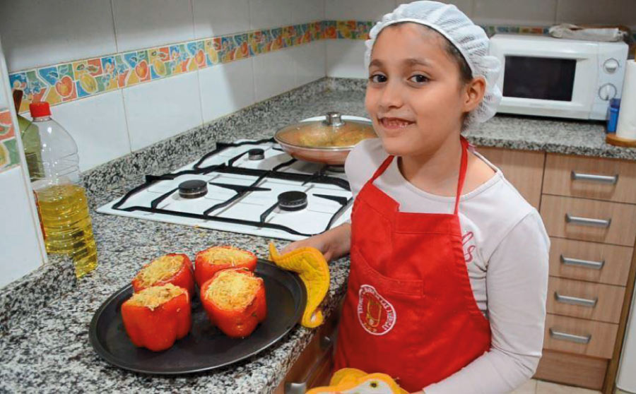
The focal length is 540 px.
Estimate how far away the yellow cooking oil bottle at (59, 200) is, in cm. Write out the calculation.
Edges: (41, 101), (78, 278)
Physical span ~ 30.9 cm
Apparent span = sqrt((78 - 41)**2 + (278 - 101)**2) = 181 px
Distance from the camera = focal length * physical span / apparent span = 540 * 30.9 / 181 = 92.2 cm
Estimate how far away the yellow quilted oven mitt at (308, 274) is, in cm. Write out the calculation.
Edges: (271, 242), (313, 328)
Physical span ~ 15.1 cm
Apparent span = sqrt((313 - 271)**2 + (328 - 242)**2) = 96 px
Distance from the camera = focal length * physical span / apparent span = 540 * 15.1 / 96 = 84.9 cm
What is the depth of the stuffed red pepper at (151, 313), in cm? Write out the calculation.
Edges: (121, 317), (191, 317)
Physical span ~ 9.0 cm
Apparent span = 191 - 121 = 70 px
Distance from the camera = focal length * physical span / apparent span = 540 * 9.0 / 70 = 69.4 cm
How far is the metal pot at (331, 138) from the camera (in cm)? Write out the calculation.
Edges: (287, 125), (372, 137)
Physical span ~ 24.1 cm
Apparent span = sqrt((372 - 287)**2 + (137 - 125)**2) = 86 px
Distance from the camera = focal length * physical span / apparent span = 540 * 24.1 / 86 = 151.3 cm
